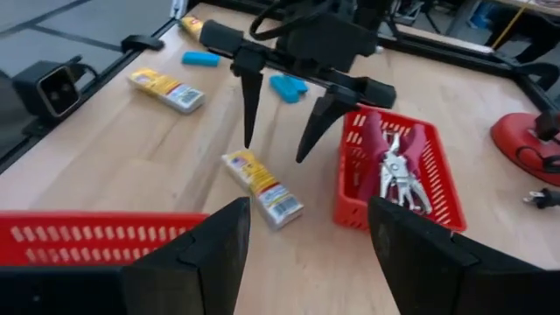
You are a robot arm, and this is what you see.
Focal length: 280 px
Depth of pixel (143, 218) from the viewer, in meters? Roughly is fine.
About 0.18 m from the camera.

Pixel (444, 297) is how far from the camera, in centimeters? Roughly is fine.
6 cm, roughly.

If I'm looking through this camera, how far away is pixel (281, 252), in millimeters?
Maybe 253 mm.

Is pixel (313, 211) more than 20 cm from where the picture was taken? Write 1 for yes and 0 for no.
1

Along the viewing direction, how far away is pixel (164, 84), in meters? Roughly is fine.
Roughly 0.36 m from the viewpoint.

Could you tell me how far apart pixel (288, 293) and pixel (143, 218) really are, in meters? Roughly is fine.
About 0.13 m, straight-line.

